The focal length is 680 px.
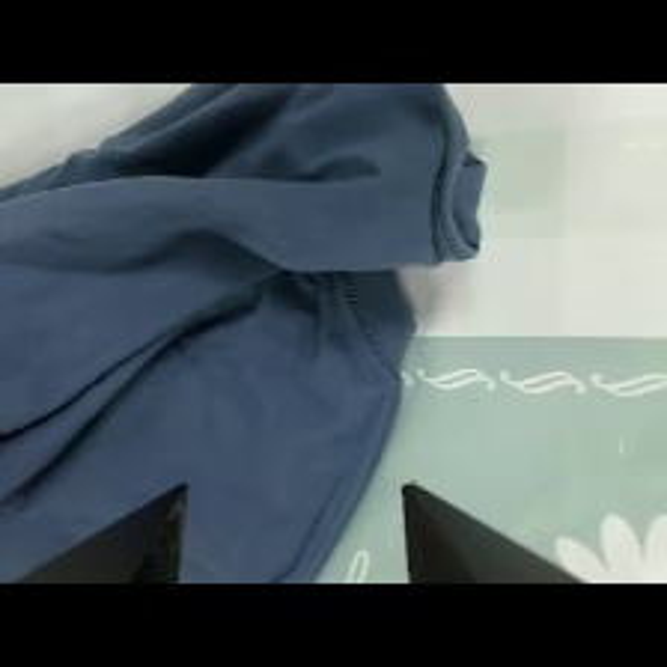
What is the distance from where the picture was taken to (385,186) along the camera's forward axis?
261 millimetres

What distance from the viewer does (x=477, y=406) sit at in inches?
11.89

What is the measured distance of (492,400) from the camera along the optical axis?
0.299 m

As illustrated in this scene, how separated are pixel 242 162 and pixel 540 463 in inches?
7.23

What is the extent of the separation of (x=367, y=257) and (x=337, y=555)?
161 mm

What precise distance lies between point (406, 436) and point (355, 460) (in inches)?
1.07

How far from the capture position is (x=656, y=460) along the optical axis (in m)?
0.280

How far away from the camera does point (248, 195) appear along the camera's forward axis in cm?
27.0

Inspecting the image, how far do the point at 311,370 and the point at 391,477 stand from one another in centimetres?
6.4

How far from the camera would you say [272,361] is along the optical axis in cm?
32.8

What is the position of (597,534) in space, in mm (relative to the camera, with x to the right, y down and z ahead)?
(134, 71, 298)

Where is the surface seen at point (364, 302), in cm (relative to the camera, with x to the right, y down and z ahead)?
(3.4, -3.1, 30.5)

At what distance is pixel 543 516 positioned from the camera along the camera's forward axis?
0.998ft

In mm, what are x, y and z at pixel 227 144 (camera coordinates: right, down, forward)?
(-27, -98, 295)

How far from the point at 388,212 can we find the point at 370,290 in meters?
0.048

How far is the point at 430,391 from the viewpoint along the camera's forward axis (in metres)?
0.308

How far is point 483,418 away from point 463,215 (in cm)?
9.0

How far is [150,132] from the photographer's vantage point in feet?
1.001
